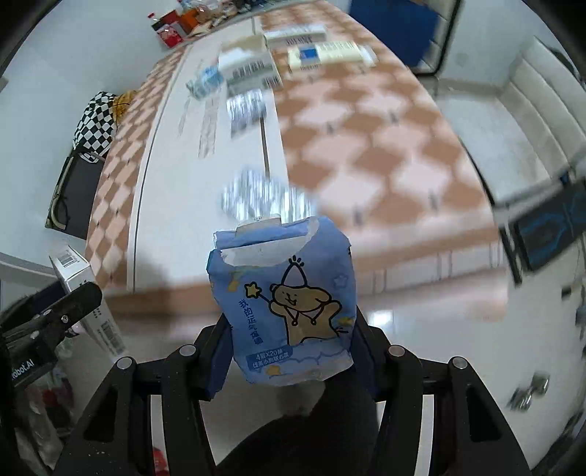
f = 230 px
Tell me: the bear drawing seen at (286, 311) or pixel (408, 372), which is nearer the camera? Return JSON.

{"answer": "pixel (408, 372)"}

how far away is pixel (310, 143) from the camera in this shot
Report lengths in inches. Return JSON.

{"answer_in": 9.5}

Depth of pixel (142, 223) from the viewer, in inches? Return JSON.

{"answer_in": 10.9}

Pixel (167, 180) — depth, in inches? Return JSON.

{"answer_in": 11.1}

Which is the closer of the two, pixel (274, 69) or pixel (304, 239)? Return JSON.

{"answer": "pixel (304, 239)"}

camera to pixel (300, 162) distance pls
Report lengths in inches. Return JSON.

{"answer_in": 9.4}

